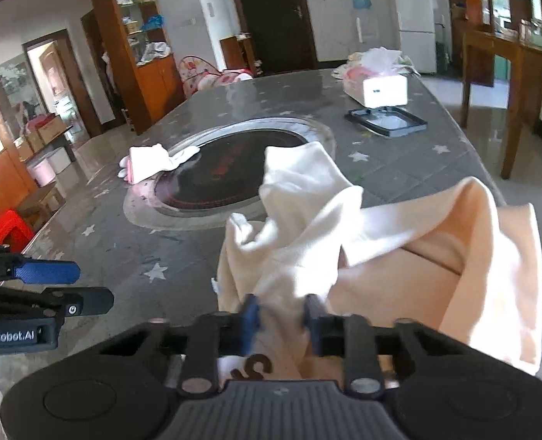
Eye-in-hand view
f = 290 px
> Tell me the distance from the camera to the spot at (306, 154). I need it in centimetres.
36.2 cm
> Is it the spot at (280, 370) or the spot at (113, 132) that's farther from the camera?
The spot at (113, 132)
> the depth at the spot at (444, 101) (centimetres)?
225.4 cm
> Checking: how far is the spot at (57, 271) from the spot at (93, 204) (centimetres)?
28.0 cm
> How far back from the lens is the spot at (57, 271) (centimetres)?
18.0 cm
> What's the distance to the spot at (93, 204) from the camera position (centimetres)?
41.9 cm
